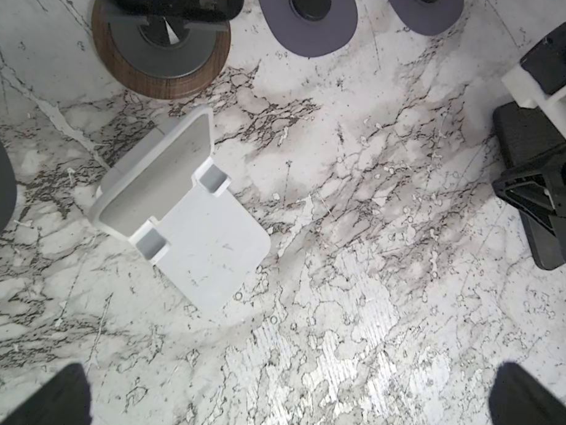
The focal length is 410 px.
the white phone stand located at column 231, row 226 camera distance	286 mm
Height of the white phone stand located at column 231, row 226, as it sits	123 mm
